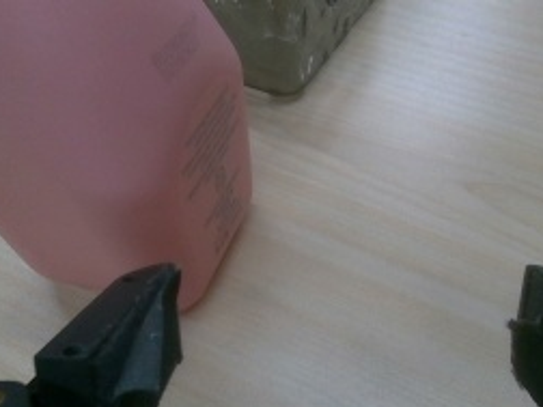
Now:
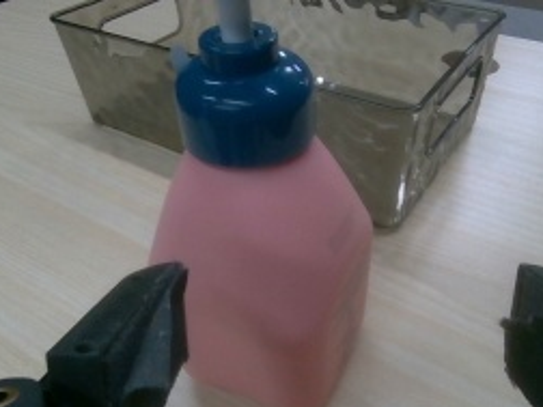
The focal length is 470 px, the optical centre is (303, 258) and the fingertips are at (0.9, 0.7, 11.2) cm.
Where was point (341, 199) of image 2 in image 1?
[173, 5]
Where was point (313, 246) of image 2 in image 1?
[131, 66]
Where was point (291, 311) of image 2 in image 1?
[115, 162]
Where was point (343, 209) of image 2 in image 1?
[177, 18]
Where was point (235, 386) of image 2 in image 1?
[89, 278]
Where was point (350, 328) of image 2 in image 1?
[226, 199]
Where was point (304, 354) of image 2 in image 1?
[147, 221]
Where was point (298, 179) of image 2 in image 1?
out of view
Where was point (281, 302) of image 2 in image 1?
[97, 150]
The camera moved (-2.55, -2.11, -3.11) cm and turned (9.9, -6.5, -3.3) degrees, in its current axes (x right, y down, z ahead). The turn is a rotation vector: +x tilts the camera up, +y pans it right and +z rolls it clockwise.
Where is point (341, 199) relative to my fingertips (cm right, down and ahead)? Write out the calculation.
Same point in image 1: (173, 5)
Lens distortion: small
Without the rotation = (173, 5) rotated by (-9.9, 6.5, 3.3) degrees = (247, 101)
Shift in y = 101 - 199 = -98 px
Pixels from centre = 101 - 258 = -157 px
Depth = (focal length * move down - pixels from centre * move ahead) / shift = (470 * (-2.11) - (-157) * (-3.11)) / (-98) = (-991.7 - 488.27) / (-98) = -1479.97 / (-98) = 15.1 cm
Right of the camera = (x - centre x) * depth / focal length = (341 - 303) * 15.1 / 470 = 1.2 cm
Down from the camera = (y - centre y) * depth / focal length = (199 - 258) * 15.1 / 470 = -1.9 cm
Offset = (right, down, depth) - fingertips = (1.2, -1.9, 15.1) - (0.9, 0.7, 11.2) = (0.3, -2.6, 3.9) cm
Between the fingers? no
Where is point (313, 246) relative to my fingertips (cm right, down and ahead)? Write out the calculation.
Same point in image 1: (131, 66)
Lens distortion: small
Without the rotation = (131, 66) rotated by (-9.9, 6.5, 3.3) degrees = (205, 153)
Shift in x = 205 - 313 = -108 px
Pixels from centre = 205 - 303 = -98 px
Depth = (focal length * move right - pixels from centre * move ahead) / shift = (470 * (-2.55) - (-98) * (-3.11)) / (-108) = (-1198.5 - 304.78) / (-108) = -1503.28 / (-108) = 13.9 cm
Right of the camera = (x - centre x) * depth / focal length = (313 - 303) * 13.9 / 470 = 0.3 cm
Down from the camera = (y - centre y) * depth / focal length = (246 - 258) * 13.9 / 470 = -0.4 cm
Offset = (right, down, depth) - fingertips = (0.3, -0.4, 13.9) - (0.9, 0.7, 11.2) = (-0.6, -1.1, 2.7) cm
Between the fingers? no
